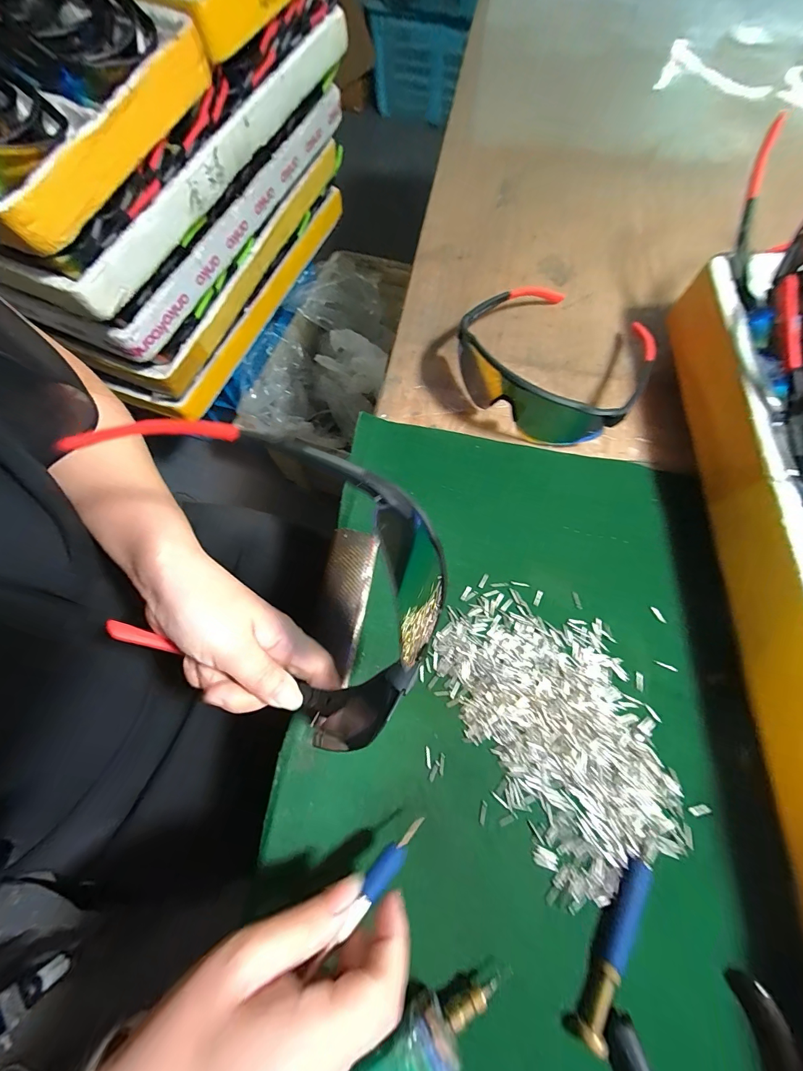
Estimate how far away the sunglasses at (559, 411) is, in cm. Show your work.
Opposite edges: (457, 353), (657, 353)
Actual span parallel to the image plane ≈ 16.9 cm
Span in the image = 657 − 457 = 200 px
Focal length ≈ 390 px
Depth = focal length × actual span ÷ span in the image = 390 × 16.9 ÷ 200 = 33.0 cm
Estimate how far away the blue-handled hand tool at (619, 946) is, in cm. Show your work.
Opposite edges: (637, 857), (588, 1049)
Actual span parallel to the image plane ≈ 10.8 cm
Span in the image = √((637 − 588)² + (1049 − 857)²) = 198 px
Depth = focal length × actual span ÷ span in the image = 390 × 10.8 ÷ 198 = 21.3 cm
